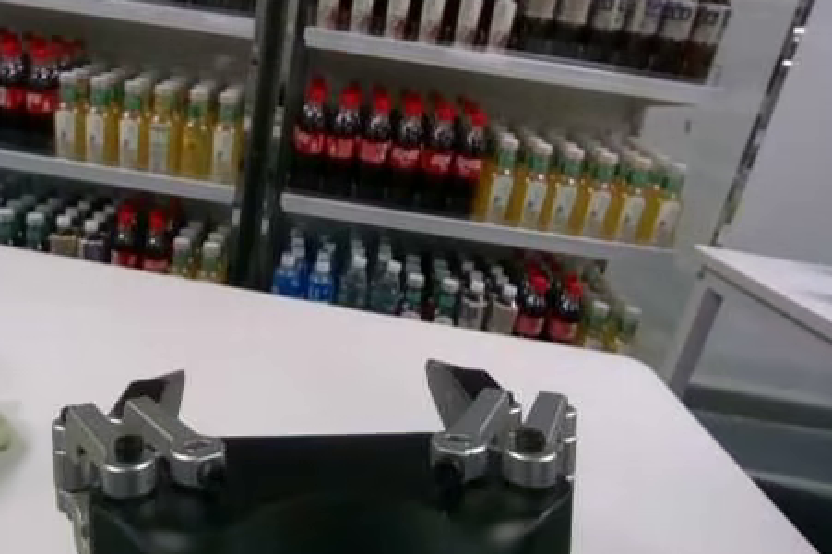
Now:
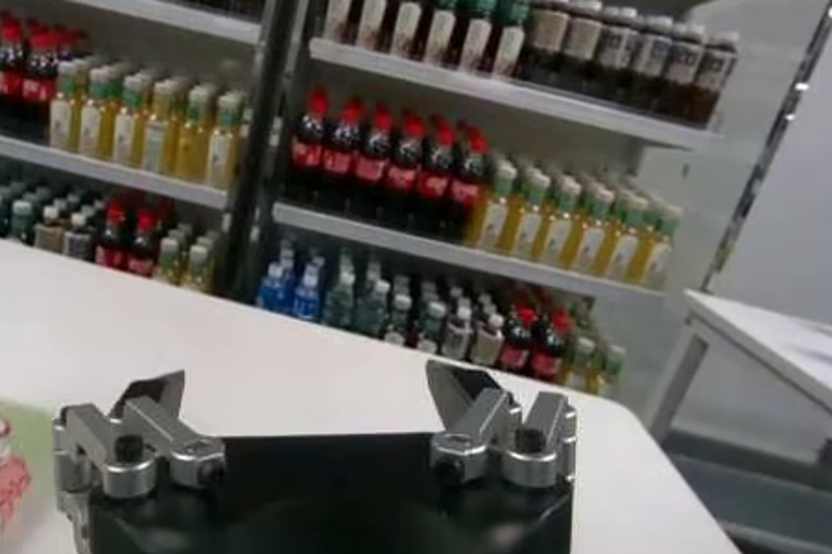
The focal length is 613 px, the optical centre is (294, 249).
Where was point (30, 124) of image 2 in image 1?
[36, 137]
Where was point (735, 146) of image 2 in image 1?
[735, 98]
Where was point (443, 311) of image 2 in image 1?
[456, 286]
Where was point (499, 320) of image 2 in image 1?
[512, 290]
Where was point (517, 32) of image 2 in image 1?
[509, 3]
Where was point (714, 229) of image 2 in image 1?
[720, 183]
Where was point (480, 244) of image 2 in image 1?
[488, 217]
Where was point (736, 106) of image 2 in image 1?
[734, 57]
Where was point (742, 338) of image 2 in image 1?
[755, 288]
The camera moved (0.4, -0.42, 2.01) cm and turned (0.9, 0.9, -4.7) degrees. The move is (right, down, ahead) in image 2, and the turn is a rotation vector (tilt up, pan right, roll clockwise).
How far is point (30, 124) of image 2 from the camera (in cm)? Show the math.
Match in image 1: (36, 137)
Lens distortion: small
Without the rotation = (36, 137) rotated by (-0.9, -0.9, 4.7) degrees = (35, 125)
Disparity in x = 35 - 30 = 5 px, too small to triangulate
Depth by eye ≈ 139.5 cm
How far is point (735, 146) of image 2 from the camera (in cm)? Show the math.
Match in image 1: (735, 98)
Lens distortion: small
Without the rotation = (735, 98) rotated by (-0.9, -0.9, 4.7) degrees = (729, 145)
Disparity in x = 729 - 735 = -6 px, too small to triangulate
Depth by eye ≈ 122.5 cm
